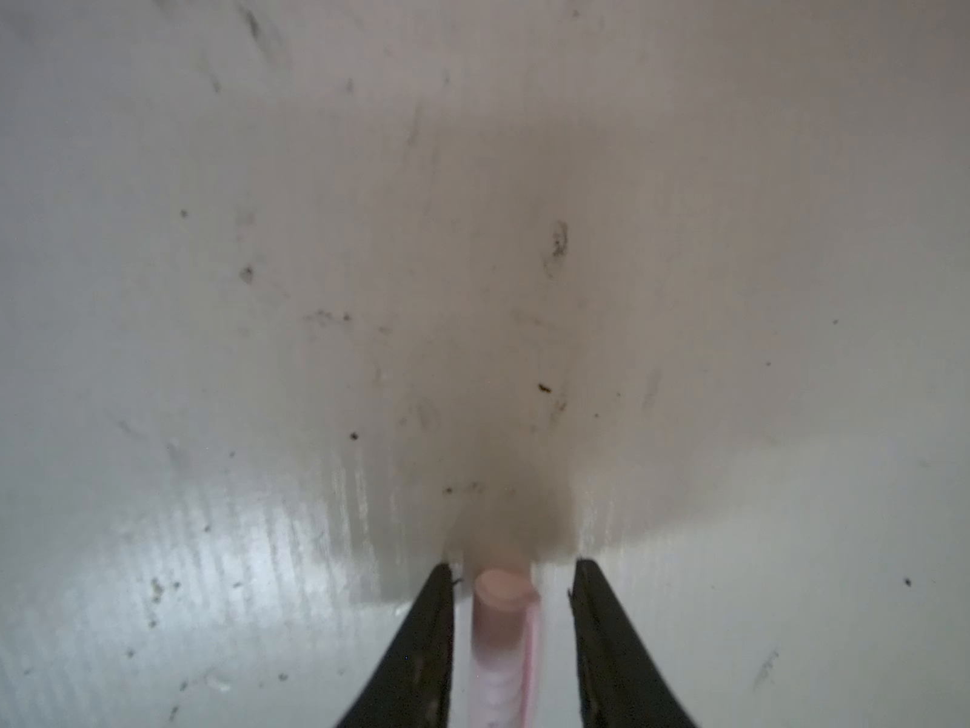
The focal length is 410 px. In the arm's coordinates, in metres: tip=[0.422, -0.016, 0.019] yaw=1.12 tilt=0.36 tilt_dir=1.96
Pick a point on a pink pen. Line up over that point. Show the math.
Pink pen: pixel (500, 630)
Where the gripper would land: (509, 585)
Offset right in the image ≈ -0.003 m
Offset up in the image ≈ -0.007 m
Image right, in the arm's axes = (cos(yaw), sin(yaw)) = (cos(1.12), sin(1.12)) = (0.436, 0.900)
Image up, in the arm's axes = (-sin(yaw), cos(yaw)) = (-0.900, 0.436)
Move = offset right · image right + offset up · image up = -0.003 · (0.436, 0.900) + (-0.007) · (-0.900, 0.436) = (0.005, -0.006) m
New position = tip + move = (0.422, -0.016) + (0.005, -0.006) = (0.427, -0.022) m
Length of the move = √(0.005² + (-0.006)²) = 0.008 m
Lined up before the move (within 0.02 m)? 0.008 < 0.02, so yes
